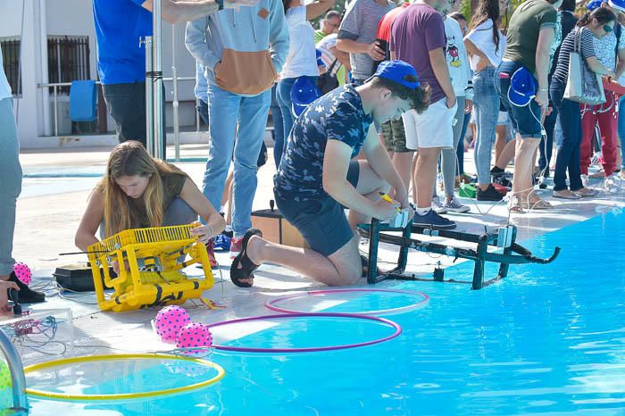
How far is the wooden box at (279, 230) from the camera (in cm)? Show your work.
Edge pixels: (252, 212), (307, 246)
Actual span ~ 42.4 cm
Span in pixels = sqrt((307 - 252)**2 + (246 - 212)**2) = 65 px
Focal length ~ 930 px
Distance from the camera = focal length * actual span / span in pixels = 930 * 42.4 / 65 = 606.6 cm
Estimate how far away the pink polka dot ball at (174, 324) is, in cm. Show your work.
Edge pixels: (185, 309), (161, 339)
Actual span ~ 17.0 cm
Span in pixels = sqrt((185 - 161)**2 + (339 - 309)**2) = 38 px
Distance from the camera = focal length * actual span / span in pixels = 930 * 17.0 / 38 = 416.1 cm
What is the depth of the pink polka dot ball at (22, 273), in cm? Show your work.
Edge pixels: (23, 262), (23, 283)
Actual span ~ 11.5 cm
Span in pixels = 283 - 262 = 21 px
Distance from the camera = focal length * actual span / span in pixels = 930 * 11.5 / 21 = 509.3 cm
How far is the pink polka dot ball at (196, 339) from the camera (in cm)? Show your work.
Edge pixels: (175, 339), (212, 339)
Actual span ~ 16.1 cm
Span in pixels = 212 - 175 = 37 px
Distance from the camera = focal length * actual span / span in pixels = 930 * 16.1 / 37 = 404.7 cm
